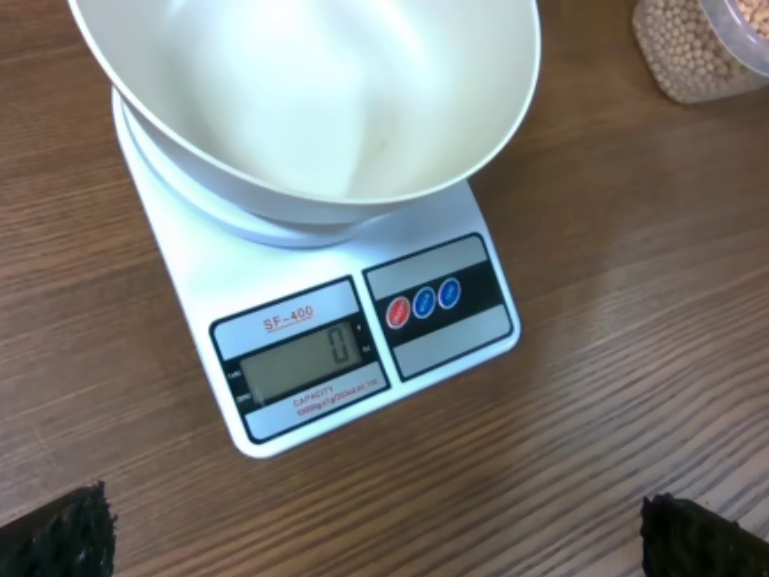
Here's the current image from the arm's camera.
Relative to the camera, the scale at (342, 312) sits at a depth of 26 centimetres.
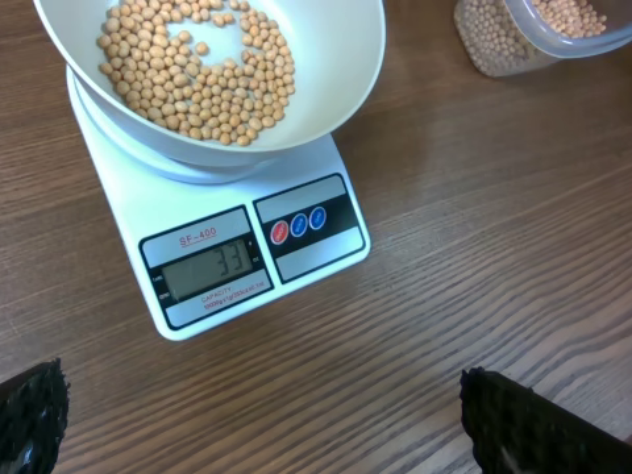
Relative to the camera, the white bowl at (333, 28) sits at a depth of 25 centimetres.
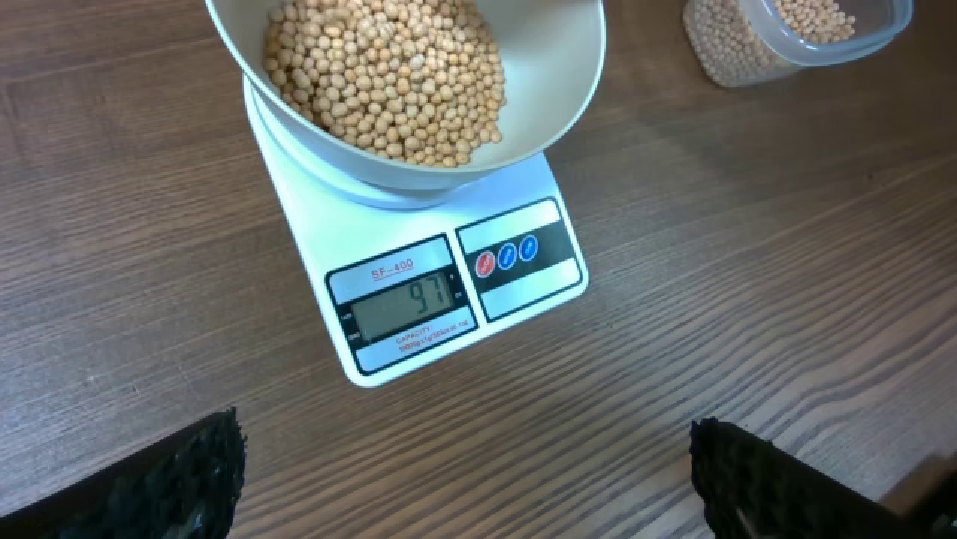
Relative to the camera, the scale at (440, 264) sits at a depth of 26 centimetres.
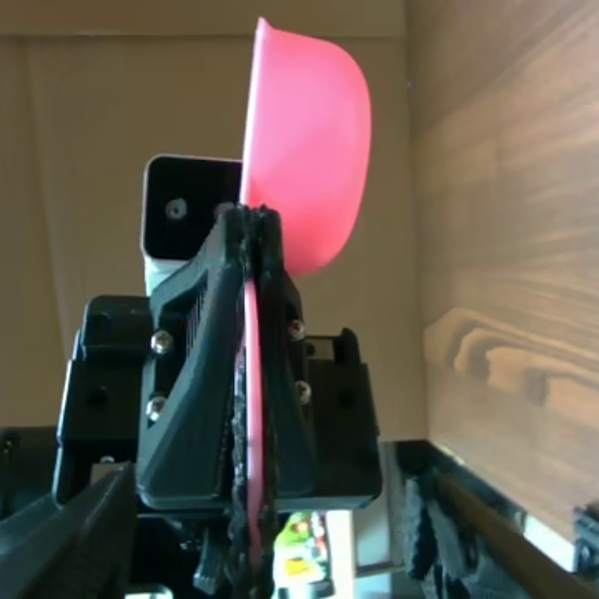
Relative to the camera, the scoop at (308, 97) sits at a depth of 14 centimetres.
